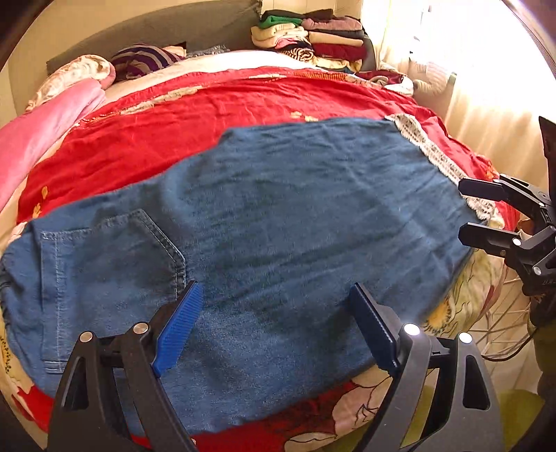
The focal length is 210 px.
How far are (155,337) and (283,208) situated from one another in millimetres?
112

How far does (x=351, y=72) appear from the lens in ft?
4.469

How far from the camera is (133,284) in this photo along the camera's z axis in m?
0.104

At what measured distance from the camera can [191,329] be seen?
0.322 feet

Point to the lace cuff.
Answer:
(438, 156)

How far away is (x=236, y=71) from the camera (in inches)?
20.64

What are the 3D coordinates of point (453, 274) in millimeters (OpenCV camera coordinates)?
(147, 37, 130)

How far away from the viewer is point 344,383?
96mm

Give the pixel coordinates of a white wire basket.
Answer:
(500,320)

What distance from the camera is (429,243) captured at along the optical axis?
0.141m

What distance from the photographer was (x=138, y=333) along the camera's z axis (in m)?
0.061

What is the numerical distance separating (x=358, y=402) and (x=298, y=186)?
0.159 m

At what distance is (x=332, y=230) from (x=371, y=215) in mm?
37

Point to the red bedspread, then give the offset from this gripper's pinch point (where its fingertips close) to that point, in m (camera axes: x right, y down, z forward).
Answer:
(174, 132), offset (-0.132, -0.160, 0.101)

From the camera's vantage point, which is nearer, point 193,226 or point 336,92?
point 193,226

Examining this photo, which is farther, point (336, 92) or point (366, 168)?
point (336, 92)

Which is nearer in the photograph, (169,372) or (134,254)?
(169,372)

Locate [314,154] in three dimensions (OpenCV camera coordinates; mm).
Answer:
(34, -68, 184)

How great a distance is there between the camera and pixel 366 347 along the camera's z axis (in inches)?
3.94
